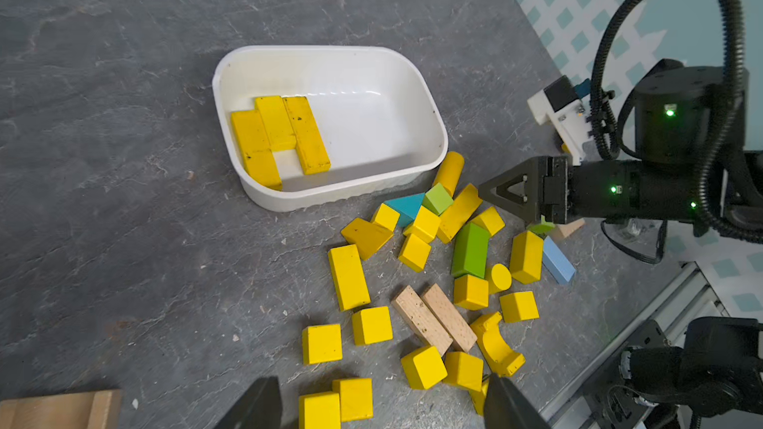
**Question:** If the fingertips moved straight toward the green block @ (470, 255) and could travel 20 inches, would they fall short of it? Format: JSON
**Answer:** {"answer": false}

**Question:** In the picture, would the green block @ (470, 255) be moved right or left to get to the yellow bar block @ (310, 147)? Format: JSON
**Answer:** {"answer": "left"}

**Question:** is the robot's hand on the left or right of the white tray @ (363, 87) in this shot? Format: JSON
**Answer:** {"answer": "right"}

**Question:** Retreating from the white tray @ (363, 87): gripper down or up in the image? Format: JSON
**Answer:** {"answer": "down"}

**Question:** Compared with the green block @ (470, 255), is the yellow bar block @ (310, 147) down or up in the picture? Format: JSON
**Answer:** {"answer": "up"}

